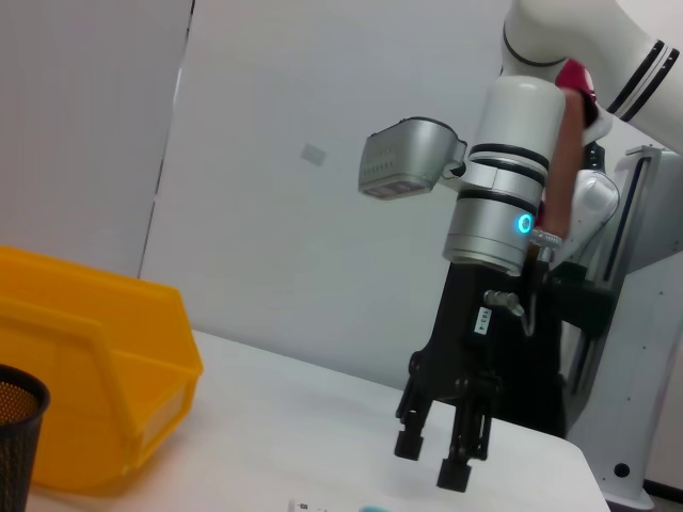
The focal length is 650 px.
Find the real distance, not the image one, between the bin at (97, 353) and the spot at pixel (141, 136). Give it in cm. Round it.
51 centimetres

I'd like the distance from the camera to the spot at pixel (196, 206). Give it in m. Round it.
0.87 metres

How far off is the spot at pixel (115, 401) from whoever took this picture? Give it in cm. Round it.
42 centimetres

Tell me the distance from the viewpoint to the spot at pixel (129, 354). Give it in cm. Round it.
54 centimetres

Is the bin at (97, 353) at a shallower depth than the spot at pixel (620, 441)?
yes

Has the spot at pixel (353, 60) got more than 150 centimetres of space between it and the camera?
no

